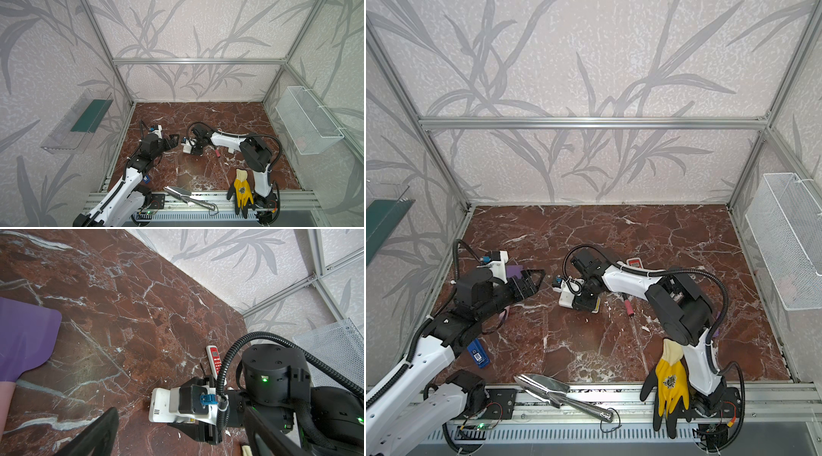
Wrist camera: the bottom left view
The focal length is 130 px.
For the red-and-white remote @ (x=214, y=359), what's the left/right correction for the gripper? Use cm. Answer in a sentence.

Measured sideways from the fingers, the position of the red-and-white remote @ (x=214, y=359) is 11.9 cm to the right.

Measured only along the gripper's pointing direction, how far away from the fingertips is the red-and-white remote @ (x=214, y=359)? Use cm. Answer in a sentence.

In the gripper's forward direction, the gap from the tips to the red-and-white remote @ (x=214, y=359) measures 30.5 cm.

